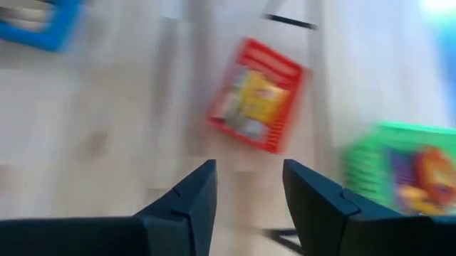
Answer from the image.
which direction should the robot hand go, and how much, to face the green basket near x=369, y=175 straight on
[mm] right 218 mm / down 154 mm
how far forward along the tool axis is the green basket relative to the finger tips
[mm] 238 mm
